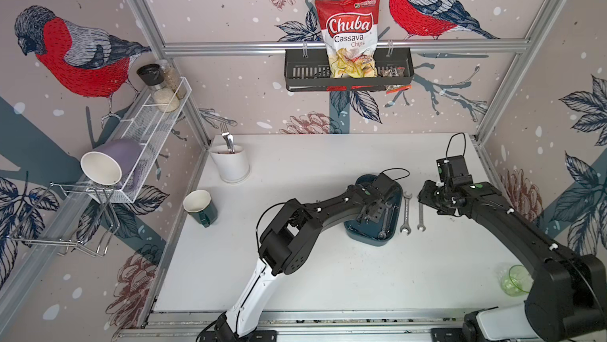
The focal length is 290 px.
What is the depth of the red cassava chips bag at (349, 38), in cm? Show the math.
Edges: (322, 40), (376, 35)
Real size: about 16.0 cm
Apparent size = sqrt((376 - 322)^2 + (40 - 35)^2) = 54 px
Distance from the camera = focal length * real size / apparent size = 290 * 16.0 / 54 = 85.9 cm
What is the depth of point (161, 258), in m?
0.959
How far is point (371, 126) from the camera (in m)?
1.254
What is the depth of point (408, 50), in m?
0.920
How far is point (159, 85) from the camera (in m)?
0.823
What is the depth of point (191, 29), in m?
0.914
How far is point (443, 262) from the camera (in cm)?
88.9
